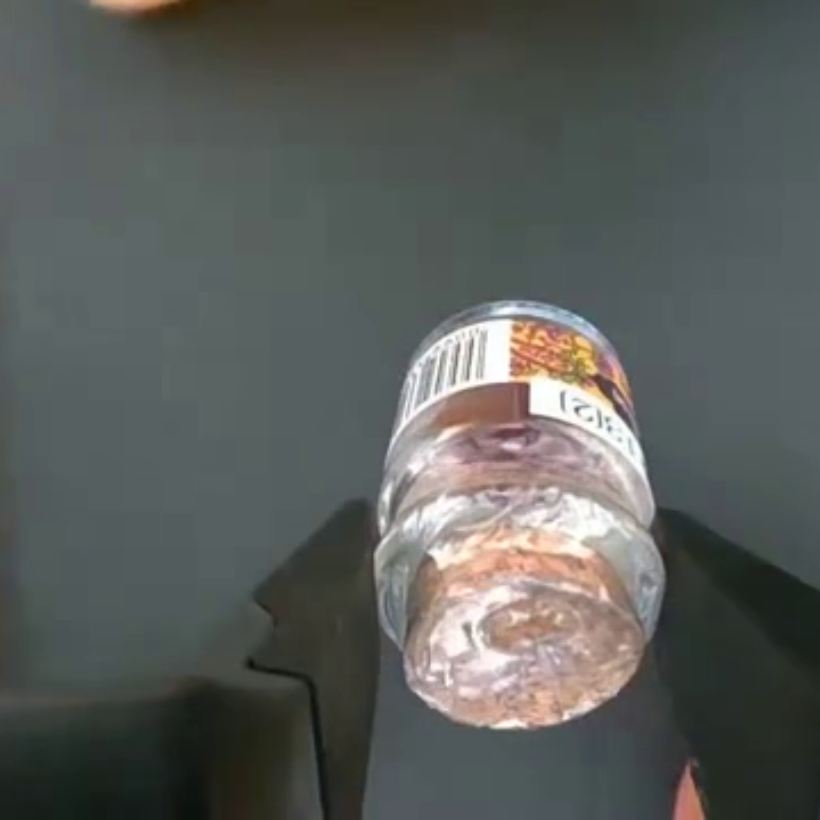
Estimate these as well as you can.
Input: What would you say the width of the jar located at (x=522, y=577) is? [centimetres] Reply in plain English.
Output: Probably around 3.5 centimetres.
Input: How much length does the jar located at (x=522, y=577) have? [centimetres] Reply in plain English.
Output: About 6.1 centimetres, I think.
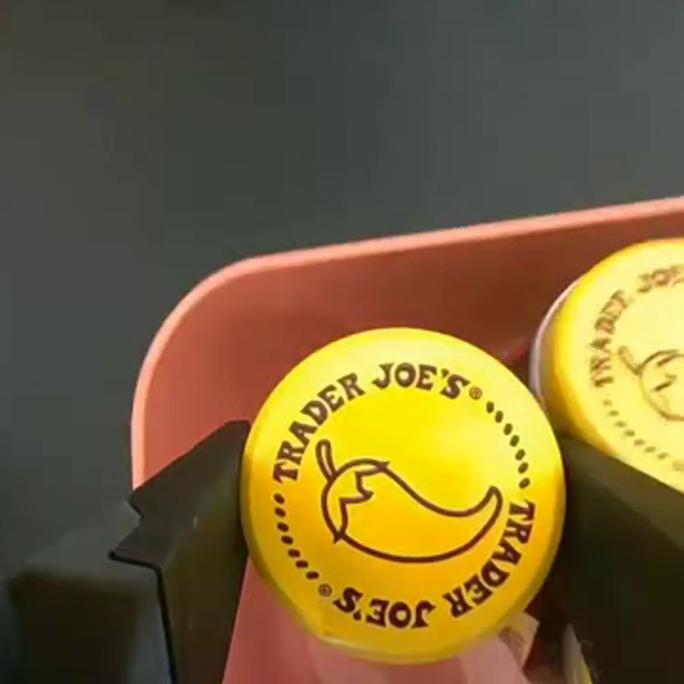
Input: What would you say the width of the bright yellow lid located at (x=403, y=483) is? [centimetres] Reply in plain English.
Output: Probably around 4.6 centimetres.
